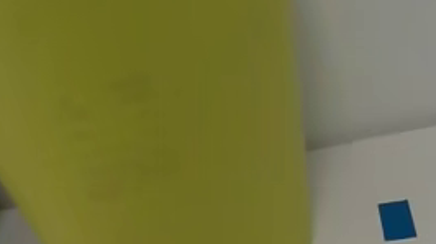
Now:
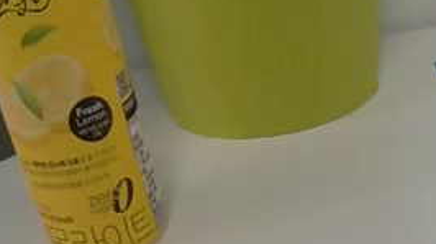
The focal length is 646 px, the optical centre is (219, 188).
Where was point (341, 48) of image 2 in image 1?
[261, 235]
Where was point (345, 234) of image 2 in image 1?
out of view
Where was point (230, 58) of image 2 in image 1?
out of view
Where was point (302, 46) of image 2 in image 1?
out of view
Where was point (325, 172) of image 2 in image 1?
out of view
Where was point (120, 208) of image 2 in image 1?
out of view
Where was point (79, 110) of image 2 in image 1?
out of view
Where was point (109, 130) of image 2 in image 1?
out of view
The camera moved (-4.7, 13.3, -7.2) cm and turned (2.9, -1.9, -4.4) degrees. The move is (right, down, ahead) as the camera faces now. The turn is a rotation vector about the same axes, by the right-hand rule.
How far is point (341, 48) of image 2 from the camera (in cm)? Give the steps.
Same point in image 1: (261, 235)
Lens distortion: small
With the camera's turn undone = (261, 235) rotated by (-2.9, 1.9, 4.4) degrees = (278, 272)
Disparity in y = 272 - 48 = 224 px
Pixels from centre = 272 - 188 = 84 px
Depth = (focal length · move down - pixels from centre · move ahead) / disparity = (646 · 13.3 - 84 · (-7.2)) / 224 = (8591.8 - (-604.8)) / 224 = 9196.6 / 224 = 41.1 cm
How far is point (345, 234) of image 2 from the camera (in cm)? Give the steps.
Same point in image 1: out of view, so can't triangulate
Estimated depth ≈ 31.5 cm
